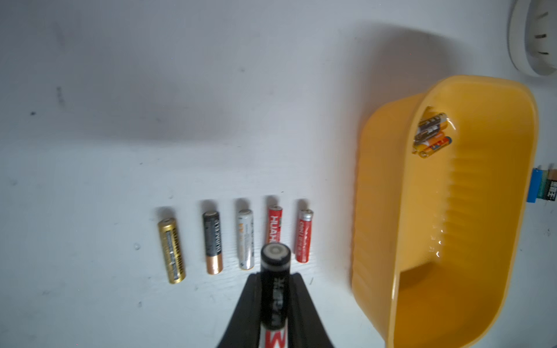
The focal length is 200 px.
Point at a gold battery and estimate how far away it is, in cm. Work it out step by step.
Pixel: (167, 225)
Edge pixels: (166, 218), (177, 283)
Size in the image = √((177 − 166)² + (283 − 218)²) = 66 px
True size ≈ 5.0 cm
Depth = focal length × true size ÷ size in the image = 200 × 5.0 ÷ 66 = 15.2 cm
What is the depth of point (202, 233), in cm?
16.6
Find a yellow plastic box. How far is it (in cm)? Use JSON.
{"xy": [439, 207], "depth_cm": 25.1}
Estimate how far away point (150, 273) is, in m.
0.159
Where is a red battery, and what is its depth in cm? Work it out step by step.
Pixel: (306, 214)
Edge pixels: (300, 262), (306, 209)
Size in the image = √((306 − 300)² + (262 − 209)²) = 53 px
True size ≈ 4.9 cm
Depth = focal length × true size ÷ size in the image = 200 × 4.9 ÷ 53 = 18.5 cm
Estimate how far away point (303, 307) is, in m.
0.071
